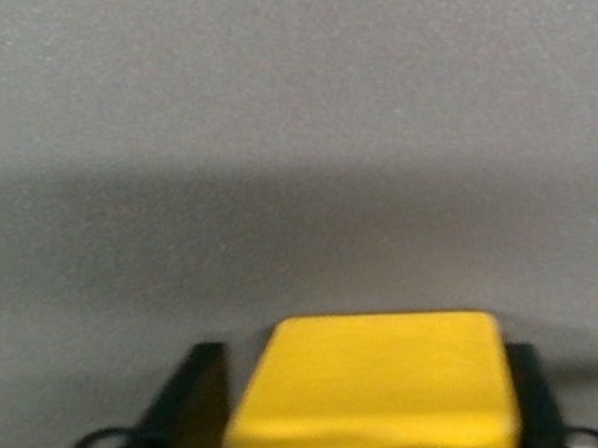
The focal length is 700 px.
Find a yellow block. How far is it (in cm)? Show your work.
Position in the image: (376, 425)
Opposite edges: (227, 440), (517, 440)
Size in pixels = 517 - 227 = 290 px
Physical size ≈ 4.8 cm
Distance from the camera = focal length · physical size / size in pixels = 700 · 4.8 / 290 = 11.6 cm
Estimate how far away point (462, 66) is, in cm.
15.3
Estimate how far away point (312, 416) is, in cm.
11.7
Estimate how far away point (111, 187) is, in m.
0.158
